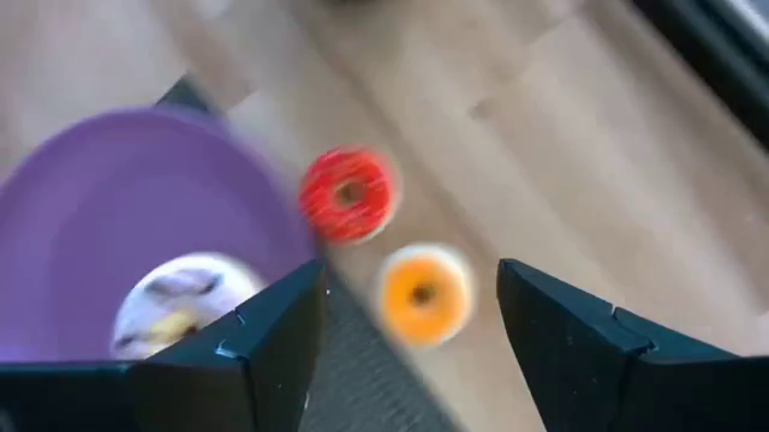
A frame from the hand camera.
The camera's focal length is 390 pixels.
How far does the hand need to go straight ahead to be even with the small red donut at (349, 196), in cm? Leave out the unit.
9.4
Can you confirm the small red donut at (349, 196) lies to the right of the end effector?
No.
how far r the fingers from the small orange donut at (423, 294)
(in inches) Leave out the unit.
3.4
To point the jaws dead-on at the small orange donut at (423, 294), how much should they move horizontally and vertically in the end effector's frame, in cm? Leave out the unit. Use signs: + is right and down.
(0.9, 4.8)
